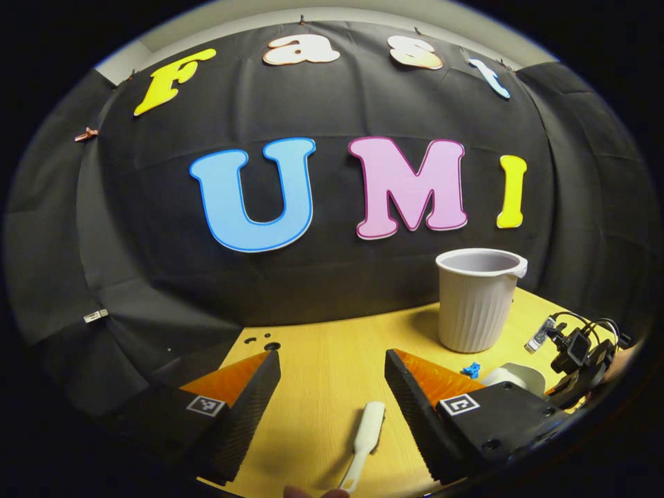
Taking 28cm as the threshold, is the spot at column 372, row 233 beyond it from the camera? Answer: Yes.
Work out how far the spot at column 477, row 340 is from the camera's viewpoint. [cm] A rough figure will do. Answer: Maybe 40cm.
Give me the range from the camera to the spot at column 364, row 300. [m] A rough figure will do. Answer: 0.64m.
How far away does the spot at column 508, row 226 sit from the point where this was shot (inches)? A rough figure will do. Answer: It's 22in away.
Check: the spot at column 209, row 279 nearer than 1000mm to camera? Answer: Yes.
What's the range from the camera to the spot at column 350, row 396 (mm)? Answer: Roughly 370mm from the viewpoint.
